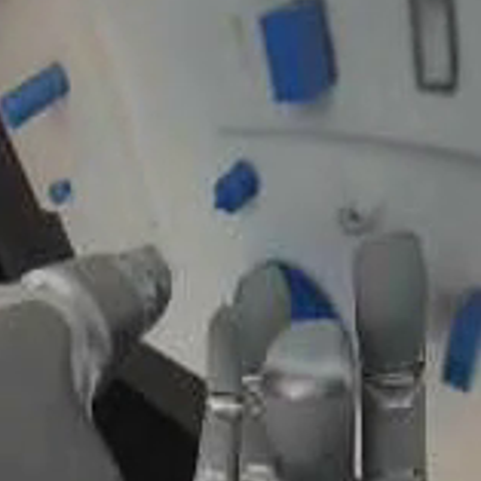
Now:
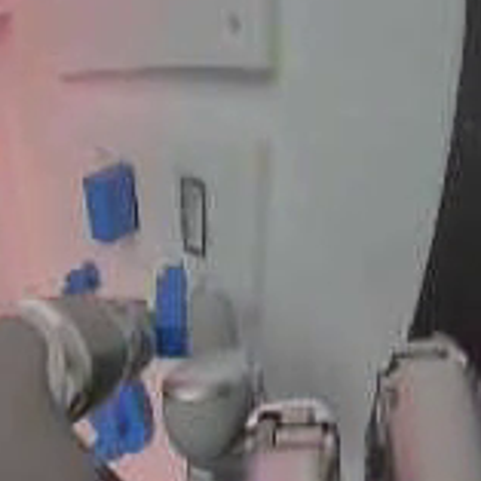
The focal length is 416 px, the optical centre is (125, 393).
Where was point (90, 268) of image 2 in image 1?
[243, 167]
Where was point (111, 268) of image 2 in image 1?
[276, 159]
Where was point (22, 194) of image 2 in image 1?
[134, 104]
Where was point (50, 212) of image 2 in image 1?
[179, 112]
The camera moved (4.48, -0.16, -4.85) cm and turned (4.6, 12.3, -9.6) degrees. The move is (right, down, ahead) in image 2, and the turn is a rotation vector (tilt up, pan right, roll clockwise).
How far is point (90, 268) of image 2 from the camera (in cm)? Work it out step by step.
In image 1: (243, 167)
Lens distortion: too large to triangulate
Depth ≈ 22.2 cm
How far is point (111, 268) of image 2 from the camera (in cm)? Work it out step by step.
In image 1: (276, 159)
Lens distortion: too large to triangulate
Depth ≈ 21.0 cm
